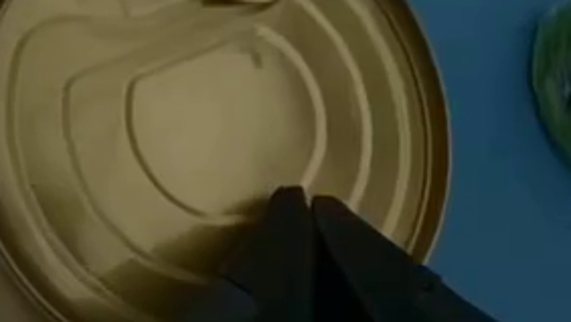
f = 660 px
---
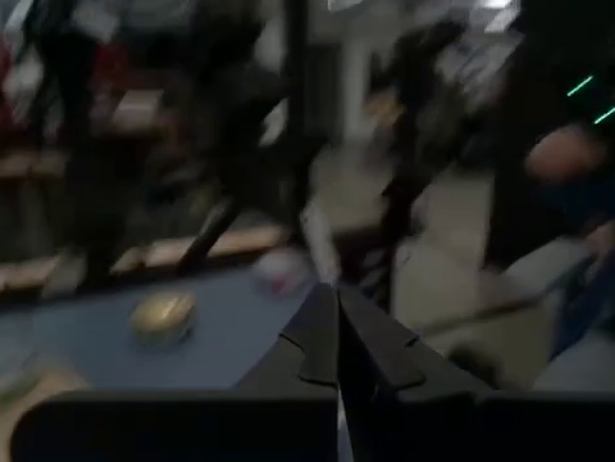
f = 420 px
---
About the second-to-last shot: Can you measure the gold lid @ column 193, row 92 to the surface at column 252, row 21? Just about 1.8 cm.
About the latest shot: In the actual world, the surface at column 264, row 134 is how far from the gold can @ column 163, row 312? roughly 31.0 cm
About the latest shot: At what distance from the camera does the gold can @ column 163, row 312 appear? It's about 56.8 cm away.
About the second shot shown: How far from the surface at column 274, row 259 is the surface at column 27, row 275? Approximately 46.1 cm.
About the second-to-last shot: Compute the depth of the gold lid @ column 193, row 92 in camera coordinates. Close to 11.2 cm.
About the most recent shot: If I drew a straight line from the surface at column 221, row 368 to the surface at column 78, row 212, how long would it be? Estimated: 33.2 cm.
